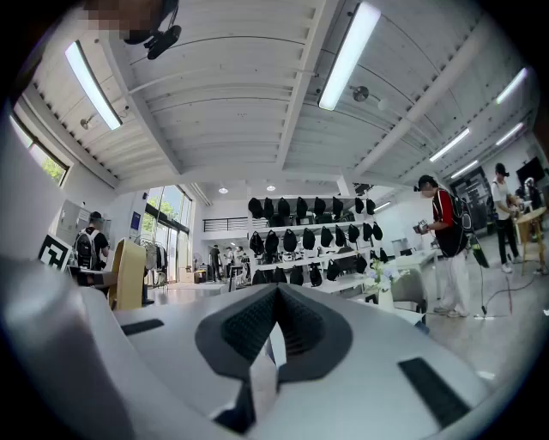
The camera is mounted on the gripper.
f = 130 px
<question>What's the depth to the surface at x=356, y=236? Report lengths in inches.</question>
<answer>61.5 in</answer>
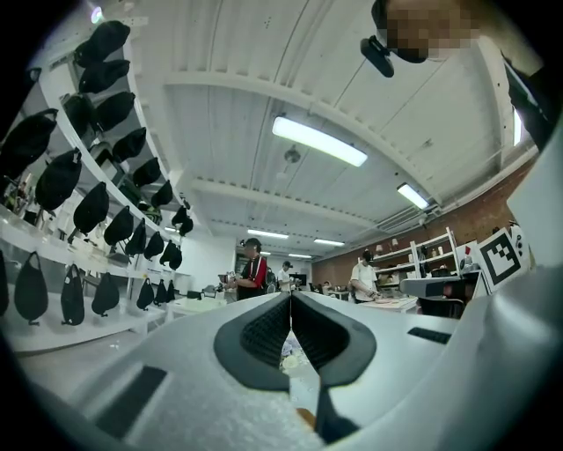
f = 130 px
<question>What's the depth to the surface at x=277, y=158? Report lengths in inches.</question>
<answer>75.8 in</answer>
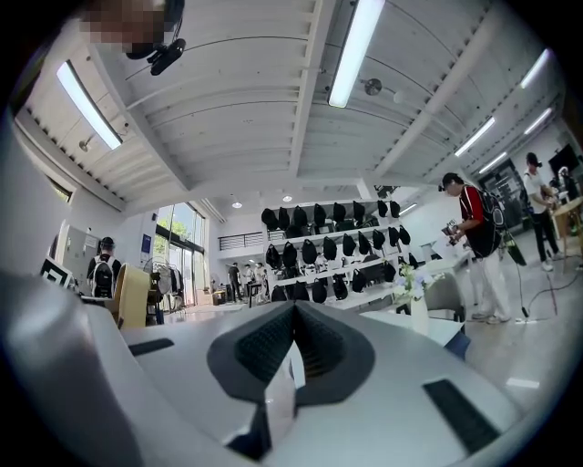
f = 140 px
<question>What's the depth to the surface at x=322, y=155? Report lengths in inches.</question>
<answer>83.2 in</answer>
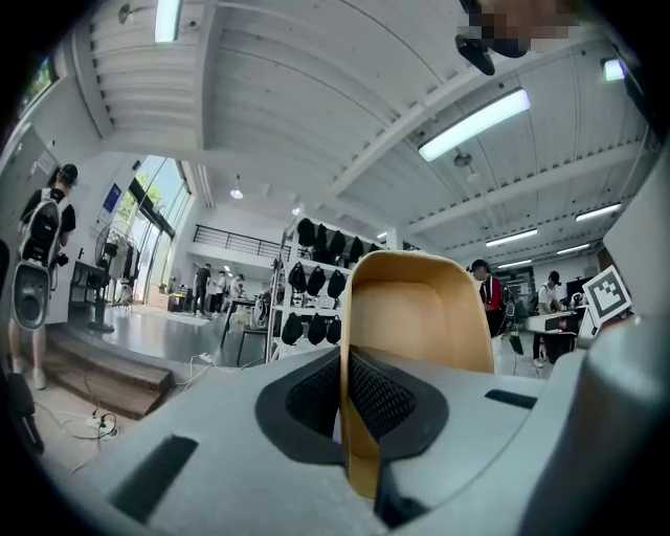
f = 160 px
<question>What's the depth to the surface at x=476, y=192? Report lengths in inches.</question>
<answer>75.4 in</answer>
